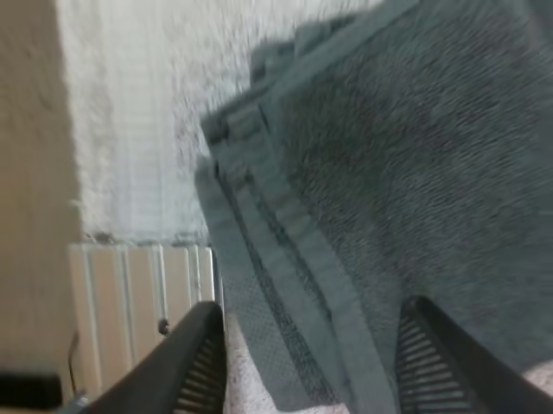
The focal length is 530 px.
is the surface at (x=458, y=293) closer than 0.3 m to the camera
yes

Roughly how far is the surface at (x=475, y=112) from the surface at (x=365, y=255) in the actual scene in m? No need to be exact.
0.07 m

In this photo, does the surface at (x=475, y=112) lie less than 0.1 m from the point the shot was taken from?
no

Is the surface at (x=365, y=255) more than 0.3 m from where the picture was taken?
no

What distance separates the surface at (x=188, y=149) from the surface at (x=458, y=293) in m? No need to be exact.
0.12 m

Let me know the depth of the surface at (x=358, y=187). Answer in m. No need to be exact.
0.20 m

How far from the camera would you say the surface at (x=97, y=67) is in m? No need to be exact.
0.22 m

